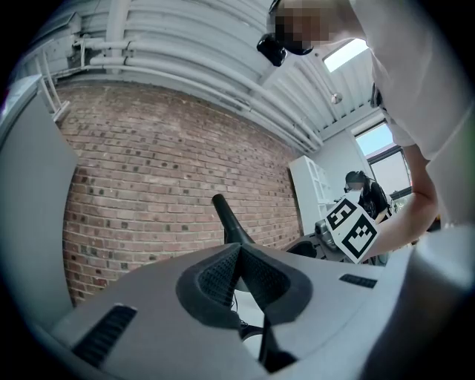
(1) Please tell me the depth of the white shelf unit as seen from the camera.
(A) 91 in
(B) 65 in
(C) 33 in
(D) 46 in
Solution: (D)
